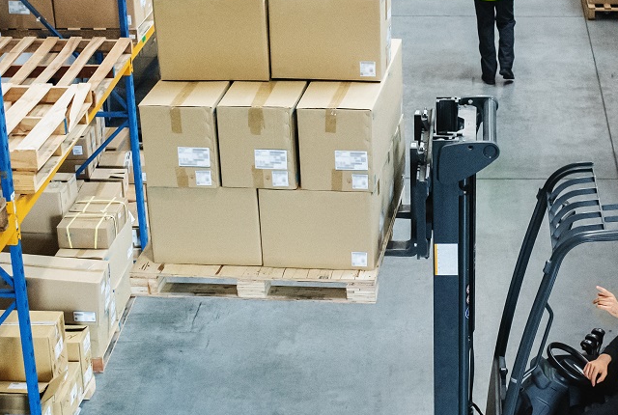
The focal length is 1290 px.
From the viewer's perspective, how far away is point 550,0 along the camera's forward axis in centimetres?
1595

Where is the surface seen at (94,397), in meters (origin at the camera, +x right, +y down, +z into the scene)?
(-1.35, 1.20, 8.36)

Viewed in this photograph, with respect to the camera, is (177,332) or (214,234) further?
(177,332)

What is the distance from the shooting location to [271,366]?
853 cm

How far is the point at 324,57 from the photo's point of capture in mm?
5996

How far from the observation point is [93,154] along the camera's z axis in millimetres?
9724

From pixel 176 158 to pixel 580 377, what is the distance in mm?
2157

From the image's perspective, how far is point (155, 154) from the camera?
5.89m

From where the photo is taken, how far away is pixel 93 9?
9.15 m

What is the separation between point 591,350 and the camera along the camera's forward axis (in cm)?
624

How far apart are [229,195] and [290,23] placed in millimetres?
831

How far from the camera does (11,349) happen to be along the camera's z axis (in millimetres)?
7546

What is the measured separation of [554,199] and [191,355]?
368cm

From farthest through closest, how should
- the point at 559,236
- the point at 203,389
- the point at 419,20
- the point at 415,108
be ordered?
the point at 419,20 → the point at 415,108 → the point at 203,389 → the point at 559,236

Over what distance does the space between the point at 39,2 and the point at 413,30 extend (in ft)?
21.4

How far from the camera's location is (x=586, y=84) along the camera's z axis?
1313 cm

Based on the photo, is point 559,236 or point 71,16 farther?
point 71,16

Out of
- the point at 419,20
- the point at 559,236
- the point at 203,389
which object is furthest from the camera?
the point at 419,20

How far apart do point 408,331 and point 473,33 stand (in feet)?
22.0

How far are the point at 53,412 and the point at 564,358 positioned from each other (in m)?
3.03

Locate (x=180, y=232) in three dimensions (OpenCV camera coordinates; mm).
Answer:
(-585, 113, 6015)

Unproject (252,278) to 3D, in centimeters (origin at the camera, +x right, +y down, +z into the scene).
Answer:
(-25, 32, 590)

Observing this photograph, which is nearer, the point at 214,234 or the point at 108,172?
the point at 214,234
